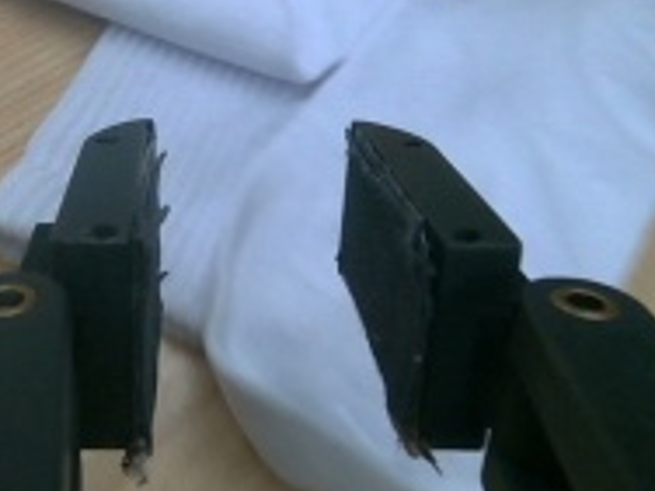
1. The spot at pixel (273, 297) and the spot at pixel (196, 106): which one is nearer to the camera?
The closer one is the spot at pixel (273, 297).
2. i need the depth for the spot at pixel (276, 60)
6.7 inches.
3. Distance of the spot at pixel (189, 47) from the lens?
The depth is 6.7 inches.
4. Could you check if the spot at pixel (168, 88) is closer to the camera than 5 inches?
no
